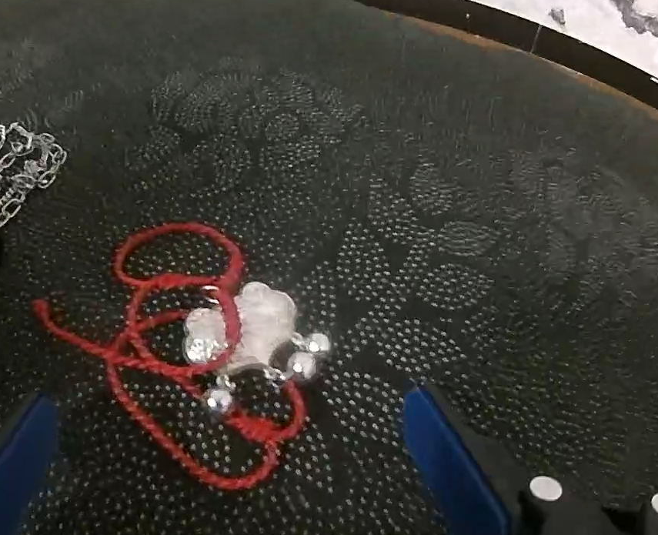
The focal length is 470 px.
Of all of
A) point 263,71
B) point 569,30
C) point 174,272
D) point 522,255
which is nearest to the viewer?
point 174,272

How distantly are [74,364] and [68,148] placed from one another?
0.099m

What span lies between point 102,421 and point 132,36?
21.4cm

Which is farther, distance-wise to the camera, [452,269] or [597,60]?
[597,60]

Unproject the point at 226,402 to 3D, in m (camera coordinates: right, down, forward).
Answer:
(-0.025, 0.034, 0.112)

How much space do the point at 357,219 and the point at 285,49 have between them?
0.120m

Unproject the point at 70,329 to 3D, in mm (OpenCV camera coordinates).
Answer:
(-75, 18, 122)

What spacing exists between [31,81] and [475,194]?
0.721 feet

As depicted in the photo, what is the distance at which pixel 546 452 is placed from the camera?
0.400ft

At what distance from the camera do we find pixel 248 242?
150 mm

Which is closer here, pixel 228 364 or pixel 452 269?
pixel 228 364

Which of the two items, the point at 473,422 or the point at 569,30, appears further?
the point at 569,30

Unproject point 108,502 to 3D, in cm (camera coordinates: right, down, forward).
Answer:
(-5.2, 5.9, 9.7)

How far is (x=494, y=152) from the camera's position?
0.198m

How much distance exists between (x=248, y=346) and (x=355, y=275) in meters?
0.045

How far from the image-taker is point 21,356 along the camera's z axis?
0.374 ft

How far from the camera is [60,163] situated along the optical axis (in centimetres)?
16.1

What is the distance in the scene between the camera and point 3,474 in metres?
0.069

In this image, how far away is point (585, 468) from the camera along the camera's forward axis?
120mm

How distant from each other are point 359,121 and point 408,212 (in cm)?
5.4

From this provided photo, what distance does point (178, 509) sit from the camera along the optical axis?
100 mm

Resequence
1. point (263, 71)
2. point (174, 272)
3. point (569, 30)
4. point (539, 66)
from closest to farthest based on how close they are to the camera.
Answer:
point (174, 272) → point (263, 71) → point (539, 66) → point (569, 30)

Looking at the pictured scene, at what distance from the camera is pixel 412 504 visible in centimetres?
10.9
